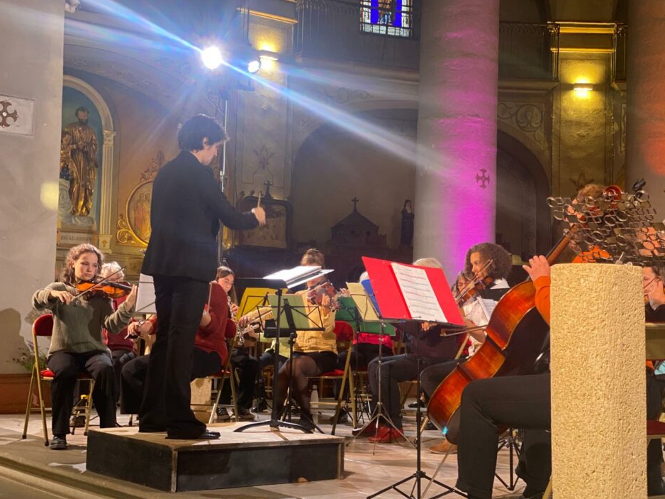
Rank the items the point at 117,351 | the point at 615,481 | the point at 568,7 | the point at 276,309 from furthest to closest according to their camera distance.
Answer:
the point at 568,7 > the point at 117,351 > the point at 276,309 > the point at 615,481

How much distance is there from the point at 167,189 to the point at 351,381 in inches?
117

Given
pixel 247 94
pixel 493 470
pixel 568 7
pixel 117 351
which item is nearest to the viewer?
pixel 493 470

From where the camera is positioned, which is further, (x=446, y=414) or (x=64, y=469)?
(x=64, y=469)

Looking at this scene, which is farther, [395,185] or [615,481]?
[395,185]

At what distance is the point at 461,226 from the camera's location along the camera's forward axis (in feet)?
34.5

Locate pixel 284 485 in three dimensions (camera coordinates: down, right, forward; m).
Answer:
(1.14, -0.23, 4.37)

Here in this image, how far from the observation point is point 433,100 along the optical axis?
10.6 meters

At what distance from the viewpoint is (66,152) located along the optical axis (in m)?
12.8

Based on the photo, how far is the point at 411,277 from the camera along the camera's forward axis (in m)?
3.99

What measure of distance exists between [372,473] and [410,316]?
137 cm

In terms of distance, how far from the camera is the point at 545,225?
16847mm

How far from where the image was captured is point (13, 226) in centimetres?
744

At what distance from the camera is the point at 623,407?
7.96 ft

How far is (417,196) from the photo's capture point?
10.9 metres

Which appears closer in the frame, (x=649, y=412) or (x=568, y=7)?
(x=649, y=412)

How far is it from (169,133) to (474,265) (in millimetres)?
8731

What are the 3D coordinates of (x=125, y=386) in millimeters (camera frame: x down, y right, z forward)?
(890, -1348, 5846)

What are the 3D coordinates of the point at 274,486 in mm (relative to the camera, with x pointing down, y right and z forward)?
(1137, -281, 4324)

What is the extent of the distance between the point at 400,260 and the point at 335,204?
157 cm

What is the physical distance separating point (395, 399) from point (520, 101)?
11.0 m

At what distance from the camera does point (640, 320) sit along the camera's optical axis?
2508 millimetres

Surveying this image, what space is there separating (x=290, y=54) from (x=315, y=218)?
118 inches
